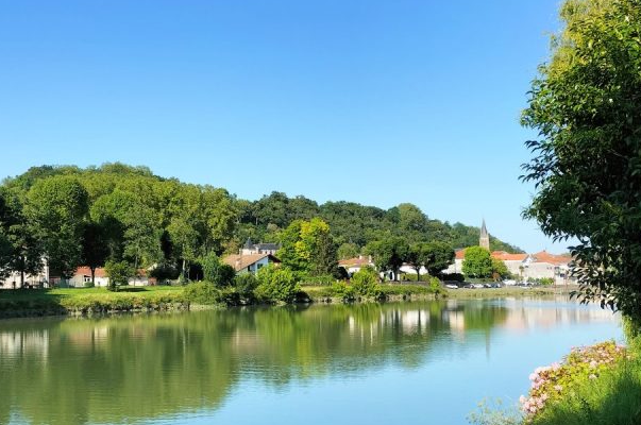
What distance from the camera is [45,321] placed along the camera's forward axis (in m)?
43.3

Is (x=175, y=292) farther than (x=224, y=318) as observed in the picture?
Yes

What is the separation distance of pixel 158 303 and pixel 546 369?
4507 cm

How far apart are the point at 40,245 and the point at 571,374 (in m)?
51.7

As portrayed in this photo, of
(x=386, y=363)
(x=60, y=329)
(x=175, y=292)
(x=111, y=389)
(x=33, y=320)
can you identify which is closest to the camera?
(x=111, y=389)

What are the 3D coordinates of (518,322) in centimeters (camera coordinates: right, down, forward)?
(1247, 698, 4286)

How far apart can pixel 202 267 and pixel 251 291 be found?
5557mm

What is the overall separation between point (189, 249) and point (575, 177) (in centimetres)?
6071

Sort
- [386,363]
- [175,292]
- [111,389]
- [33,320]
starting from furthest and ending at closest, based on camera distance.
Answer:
[175,292] > [33,320] > [386,363] > [111,389]

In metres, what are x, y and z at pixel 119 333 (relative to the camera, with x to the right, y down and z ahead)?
(-10.92, 6.56, 35.56)

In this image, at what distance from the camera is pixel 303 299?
66.7 metres

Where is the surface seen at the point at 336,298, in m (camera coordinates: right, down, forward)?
(1.62, 8.88, 69.13)

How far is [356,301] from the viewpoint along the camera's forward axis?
229 ft

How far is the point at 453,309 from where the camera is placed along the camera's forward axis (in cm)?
5709

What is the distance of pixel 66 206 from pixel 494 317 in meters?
39.1

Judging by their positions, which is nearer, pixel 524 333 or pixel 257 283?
pixel 524 333

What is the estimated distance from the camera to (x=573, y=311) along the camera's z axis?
184ft

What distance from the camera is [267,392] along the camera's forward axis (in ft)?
59.9

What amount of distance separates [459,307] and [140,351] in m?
38.7

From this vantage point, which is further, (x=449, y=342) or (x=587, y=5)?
(x=449, y=342)

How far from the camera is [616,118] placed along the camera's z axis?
547 cm

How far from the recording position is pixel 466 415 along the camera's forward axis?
14790 millimetres

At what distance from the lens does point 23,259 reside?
185ft
